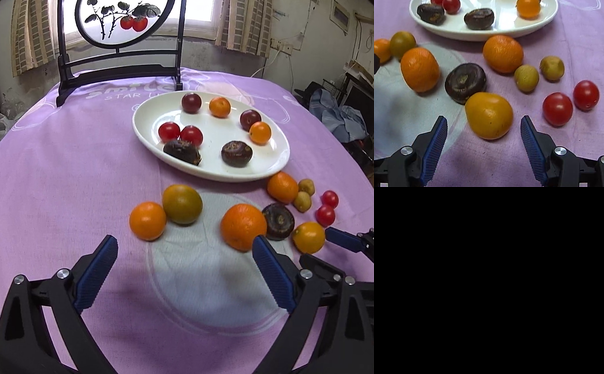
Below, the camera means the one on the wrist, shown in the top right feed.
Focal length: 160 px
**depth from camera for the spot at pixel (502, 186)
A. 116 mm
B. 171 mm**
A. 116 mm

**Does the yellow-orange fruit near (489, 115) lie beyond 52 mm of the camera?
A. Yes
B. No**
A. Yes

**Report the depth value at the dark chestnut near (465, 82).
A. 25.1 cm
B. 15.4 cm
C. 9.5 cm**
B. 15.4 cm

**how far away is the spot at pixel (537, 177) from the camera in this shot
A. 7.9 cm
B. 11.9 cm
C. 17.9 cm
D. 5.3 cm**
A. 7.9 cm

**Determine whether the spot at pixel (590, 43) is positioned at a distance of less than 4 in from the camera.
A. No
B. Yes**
A. No

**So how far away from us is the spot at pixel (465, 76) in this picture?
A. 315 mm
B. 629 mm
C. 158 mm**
C. 158 mm

